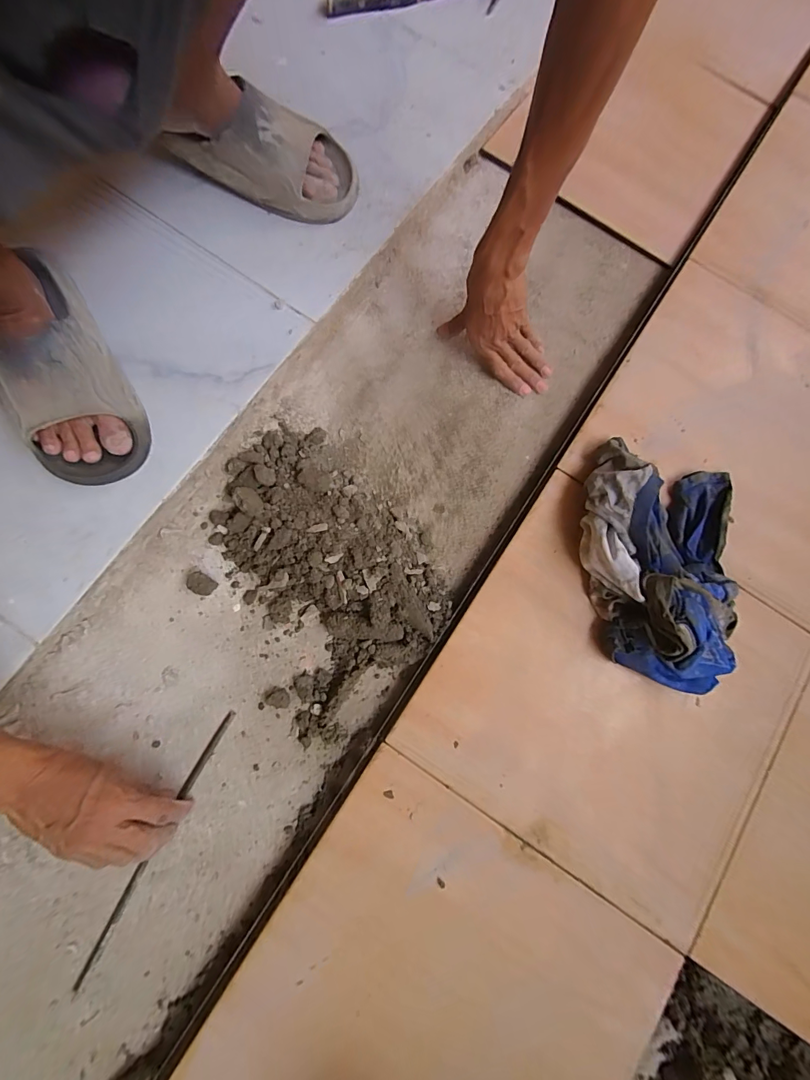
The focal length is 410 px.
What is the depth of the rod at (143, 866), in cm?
45.9
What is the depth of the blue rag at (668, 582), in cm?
49.1
